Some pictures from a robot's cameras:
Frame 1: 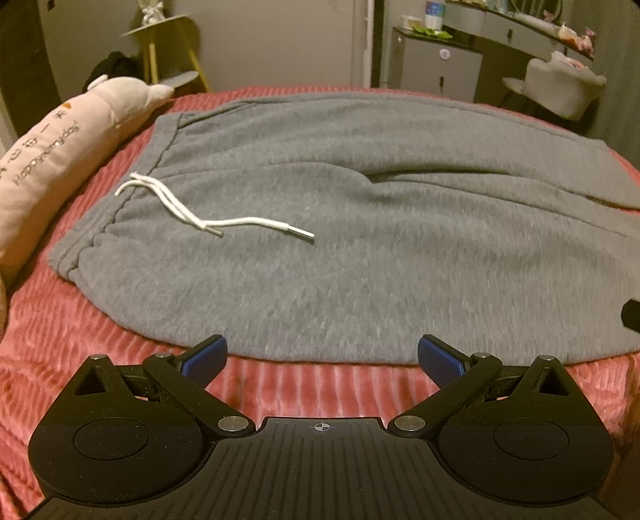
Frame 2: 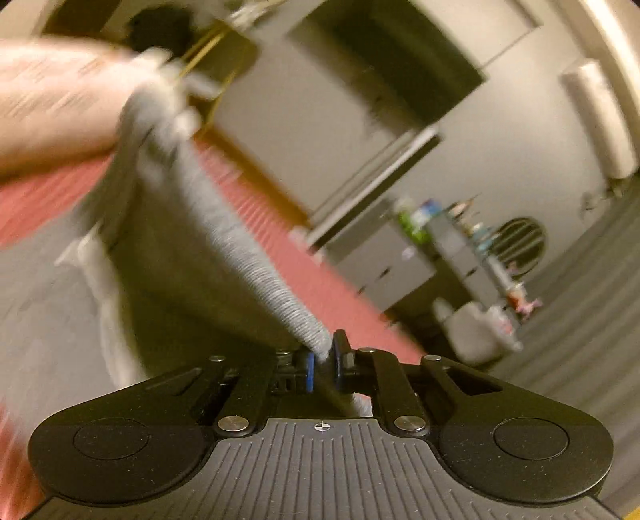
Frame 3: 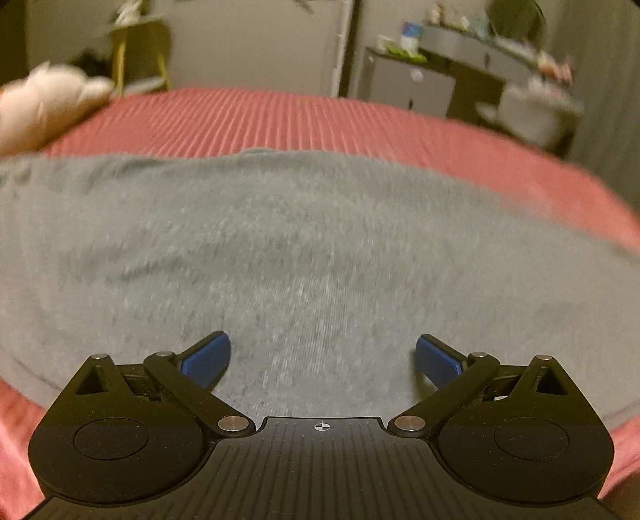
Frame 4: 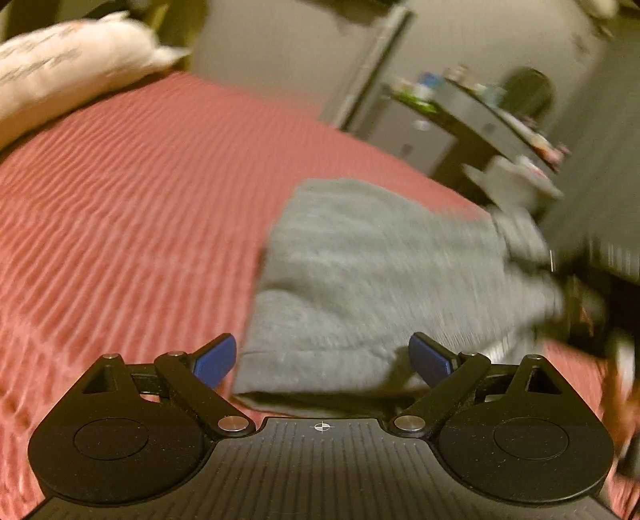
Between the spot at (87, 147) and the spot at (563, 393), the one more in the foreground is the spot at (563, 393).
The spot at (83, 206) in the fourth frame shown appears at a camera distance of 0.8ft.
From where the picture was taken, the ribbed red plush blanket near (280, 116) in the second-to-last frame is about 1.5ft away.
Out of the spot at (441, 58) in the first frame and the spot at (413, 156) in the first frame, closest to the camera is the spot at (413, 156) in the first frame.
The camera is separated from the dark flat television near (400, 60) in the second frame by 5.1ft.
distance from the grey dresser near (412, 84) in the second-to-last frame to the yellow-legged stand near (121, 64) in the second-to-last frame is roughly 5.4ft
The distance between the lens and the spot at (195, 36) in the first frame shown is 5.0ft.
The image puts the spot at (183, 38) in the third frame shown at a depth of 4.6ft.
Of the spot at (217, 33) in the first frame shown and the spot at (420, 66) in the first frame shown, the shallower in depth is the spot at (420, 66) in the first frame shown.
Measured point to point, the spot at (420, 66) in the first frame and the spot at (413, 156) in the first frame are 4.7ft apart.
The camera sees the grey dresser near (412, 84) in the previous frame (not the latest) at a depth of 4.2ft.
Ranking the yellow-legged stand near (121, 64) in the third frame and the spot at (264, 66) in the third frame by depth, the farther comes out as the spot at (264, 66) in the third frame.
